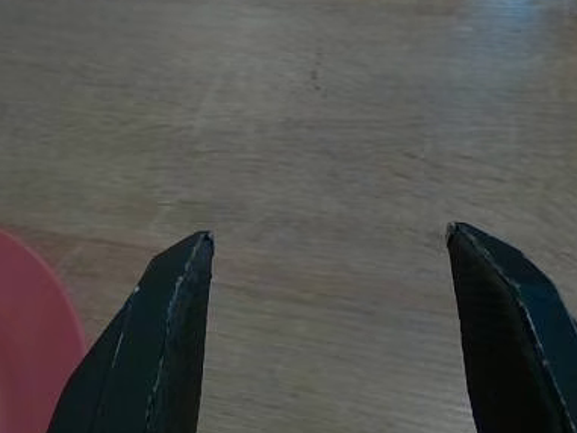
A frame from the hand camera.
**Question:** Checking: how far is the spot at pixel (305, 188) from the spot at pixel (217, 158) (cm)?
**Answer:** About 4.6 cm.

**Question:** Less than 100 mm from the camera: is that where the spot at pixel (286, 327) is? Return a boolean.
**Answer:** False

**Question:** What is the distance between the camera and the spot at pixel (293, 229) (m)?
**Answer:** About 0.249 m.

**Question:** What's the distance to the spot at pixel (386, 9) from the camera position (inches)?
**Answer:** About 13.0 in.

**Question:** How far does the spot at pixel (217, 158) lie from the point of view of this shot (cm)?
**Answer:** About 27.8 cm.

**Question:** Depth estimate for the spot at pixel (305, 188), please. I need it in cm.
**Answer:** About 26.1 cm.

